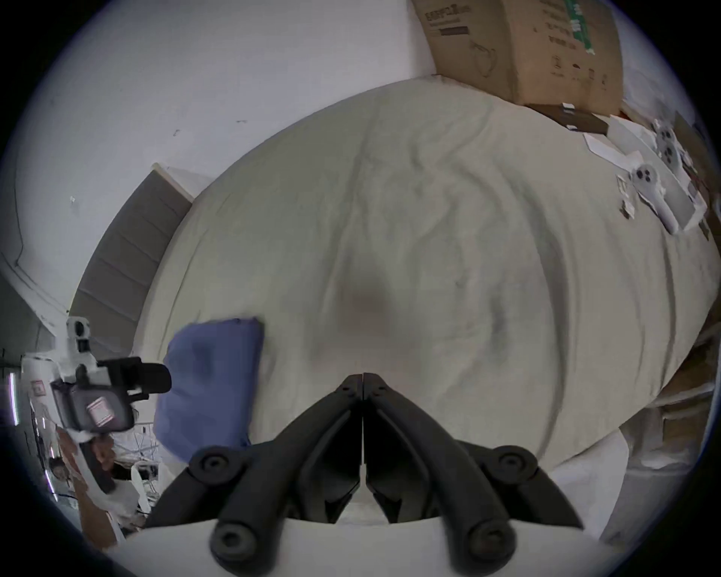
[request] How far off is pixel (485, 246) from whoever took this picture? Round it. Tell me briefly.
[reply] Pixel (485, 246) is at a depth of 18 cm.
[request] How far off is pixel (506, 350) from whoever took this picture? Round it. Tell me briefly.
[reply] Pixel (506, 350) is at a depth of 14 cm.
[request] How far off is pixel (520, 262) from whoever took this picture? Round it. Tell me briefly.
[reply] Pixel (520, 262) is at a depth of 16 cm.
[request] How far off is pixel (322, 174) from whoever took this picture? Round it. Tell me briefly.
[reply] Pixel (322, 174) is at a depth of 36 cm.
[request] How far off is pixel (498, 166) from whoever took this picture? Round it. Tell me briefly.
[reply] Pixel (498, 166) is at a depth of 22 cm.
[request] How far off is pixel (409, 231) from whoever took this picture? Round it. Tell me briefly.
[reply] Pixel (409, 231) is at a depth of 22 cm.
